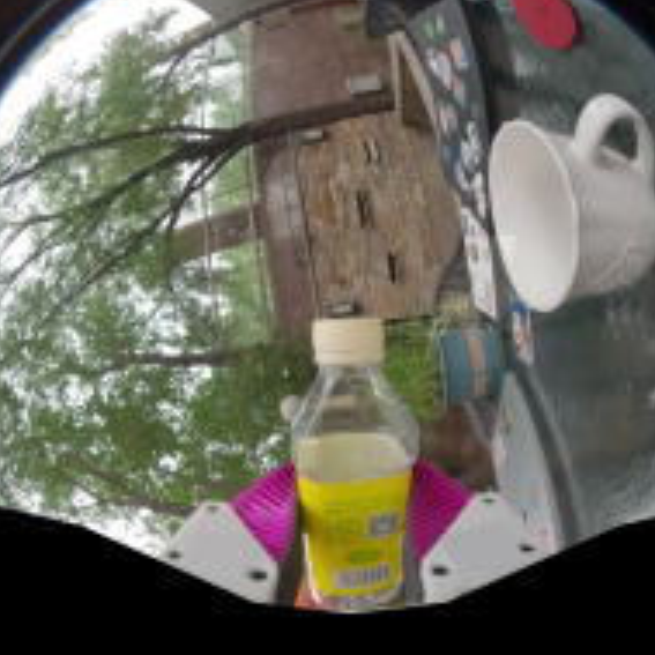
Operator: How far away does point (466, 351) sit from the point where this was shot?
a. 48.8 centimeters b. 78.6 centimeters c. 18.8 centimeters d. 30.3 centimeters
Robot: a
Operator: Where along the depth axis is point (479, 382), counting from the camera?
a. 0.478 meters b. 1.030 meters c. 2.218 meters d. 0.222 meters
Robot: a
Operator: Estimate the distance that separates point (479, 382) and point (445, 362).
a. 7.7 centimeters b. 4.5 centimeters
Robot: a
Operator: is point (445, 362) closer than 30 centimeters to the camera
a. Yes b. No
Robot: b
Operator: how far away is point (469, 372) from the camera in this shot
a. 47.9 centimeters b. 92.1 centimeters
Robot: a
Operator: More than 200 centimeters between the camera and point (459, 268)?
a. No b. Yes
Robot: a
